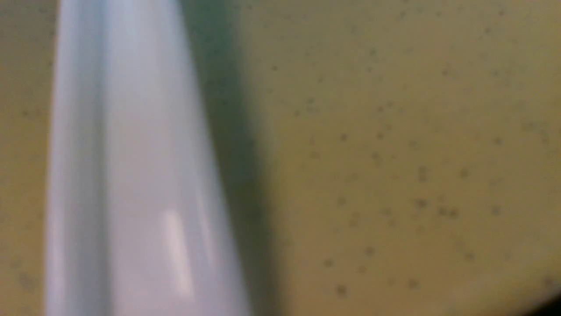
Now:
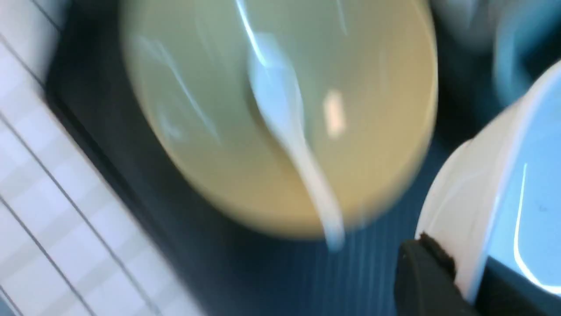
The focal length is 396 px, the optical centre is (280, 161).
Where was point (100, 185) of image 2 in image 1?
out of view
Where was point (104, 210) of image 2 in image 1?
out of view
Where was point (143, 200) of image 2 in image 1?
out of view
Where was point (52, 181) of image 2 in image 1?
out of view
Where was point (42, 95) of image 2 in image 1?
out of view
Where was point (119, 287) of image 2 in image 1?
out of view
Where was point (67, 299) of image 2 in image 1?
out of view
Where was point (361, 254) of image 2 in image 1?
out of view
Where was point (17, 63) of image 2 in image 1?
out of view
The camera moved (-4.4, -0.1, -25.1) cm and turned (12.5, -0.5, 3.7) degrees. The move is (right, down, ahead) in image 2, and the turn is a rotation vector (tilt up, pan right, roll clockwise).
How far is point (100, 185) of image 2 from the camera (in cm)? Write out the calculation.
Match in image 1: out of view, so can't triangulate
Estimated depth ≈ 32.0 cm
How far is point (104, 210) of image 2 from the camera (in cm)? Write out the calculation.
Match in image 1: out of view, so can't triangulate
Estimated depth ≈ 31.9 cm
